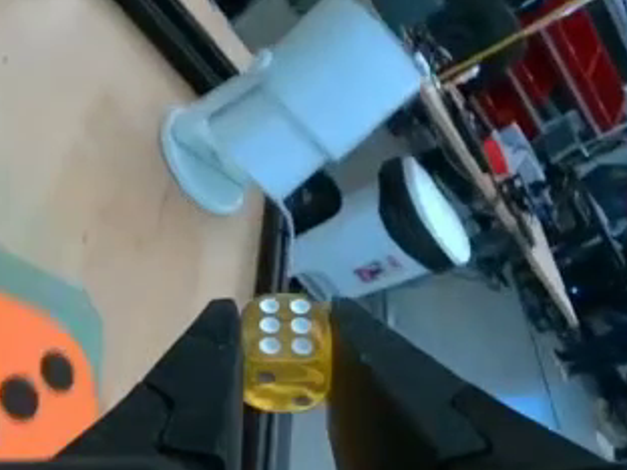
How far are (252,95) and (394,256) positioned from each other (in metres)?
1.921

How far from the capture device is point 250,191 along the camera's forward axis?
0.633 metres

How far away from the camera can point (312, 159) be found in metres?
0.511

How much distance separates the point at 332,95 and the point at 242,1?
1.865m

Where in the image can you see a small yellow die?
(284, 352)

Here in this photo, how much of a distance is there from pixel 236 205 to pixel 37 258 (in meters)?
0.241

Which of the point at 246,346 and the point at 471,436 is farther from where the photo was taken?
the point at 246,346

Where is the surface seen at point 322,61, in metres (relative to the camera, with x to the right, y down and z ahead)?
(0.005, -0.127, 0.475)

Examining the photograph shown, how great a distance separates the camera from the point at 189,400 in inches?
2.70

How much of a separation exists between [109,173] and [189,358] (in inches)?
15.79

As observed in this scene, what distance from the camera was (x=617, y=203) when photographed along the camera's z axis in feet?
15.258

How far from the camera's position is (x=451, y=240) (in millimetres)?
2372

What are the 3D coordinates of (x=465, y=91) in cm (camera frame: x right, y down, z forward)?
(64.4, -62.9, 293.8)

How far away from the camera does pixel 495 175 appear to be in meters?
2.705

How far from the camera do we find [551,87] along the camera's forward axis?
184.88 inches

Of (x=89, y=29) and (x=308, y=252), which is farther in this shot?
(x=308, y=252)

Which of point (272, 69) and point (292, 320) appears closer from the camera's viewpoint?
point (292, 320)

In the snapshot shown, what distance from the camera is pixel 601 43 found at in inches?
178.58
